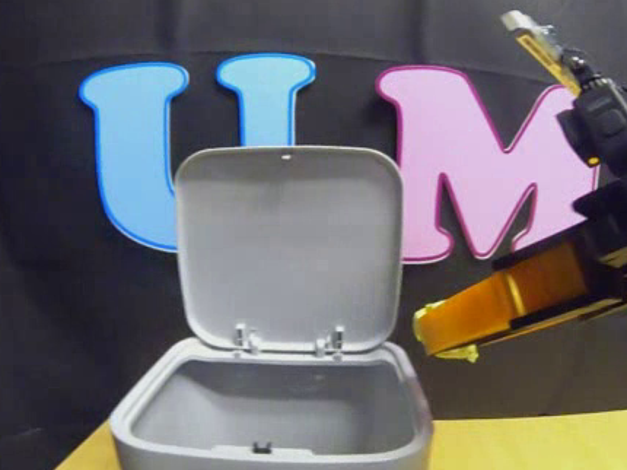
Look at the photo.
Planning a pinch grasp on the lid: how wide is it in cm?
19.7

The lid — depth in cm?
39.0

